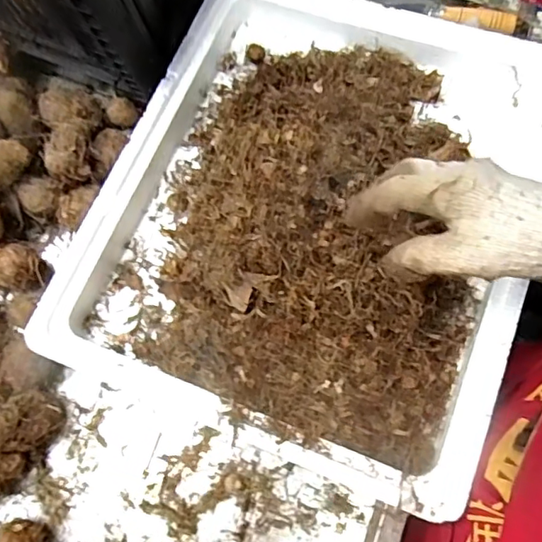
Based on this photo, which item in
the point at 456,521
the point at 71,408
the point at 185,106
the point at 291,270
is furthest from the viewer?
the point at 185,106

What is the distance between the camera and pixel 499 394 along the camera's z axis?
1.356 feet

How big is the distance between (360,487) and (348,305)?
140 millimetres

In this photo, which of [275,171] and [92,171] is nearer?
[275,171]

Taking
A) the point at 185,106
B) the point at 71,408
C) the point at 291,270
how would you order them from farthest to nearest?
the point at 185,106, the point at 71,408, the point at 291,270

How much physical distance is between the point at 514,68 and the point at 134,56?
14.18 inches

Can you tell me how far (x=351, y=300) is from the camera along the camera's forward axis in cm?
44.7

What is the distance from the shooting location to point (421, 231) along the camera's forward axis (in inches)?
15.33

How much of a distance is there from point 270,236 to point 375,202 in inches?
3.95

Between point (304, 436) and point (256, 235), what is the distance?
16.4 centimetres

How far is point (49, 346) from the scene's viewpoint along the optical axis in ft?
1.503

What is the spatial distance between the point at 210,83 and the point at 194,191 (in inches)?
5.00

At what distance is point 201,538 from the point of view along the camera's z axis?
0.463m

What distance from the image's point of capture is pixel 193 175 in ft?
1.747

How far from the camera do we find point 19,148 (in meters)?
0.500

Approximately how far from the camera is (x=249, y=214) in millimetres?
459

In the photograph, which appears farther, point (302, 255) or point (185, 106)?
point (185, 106)

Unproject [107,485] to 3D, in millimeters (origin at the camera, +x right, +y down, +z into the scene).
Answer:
(-145, 190, 480)

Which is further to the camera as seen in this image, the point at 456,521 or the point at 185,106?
the point at 185,106

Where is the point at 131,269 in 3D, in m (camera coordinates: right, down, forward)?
(-0.133, -0.001, 0.519)

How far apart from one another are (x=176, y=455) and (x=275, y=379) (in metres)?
0.126

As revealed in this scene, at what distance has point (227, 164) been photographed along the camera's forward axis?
516 millimetres

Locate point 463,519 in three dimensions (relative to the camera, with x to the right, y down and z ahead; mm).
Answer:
(140, 180, 391)
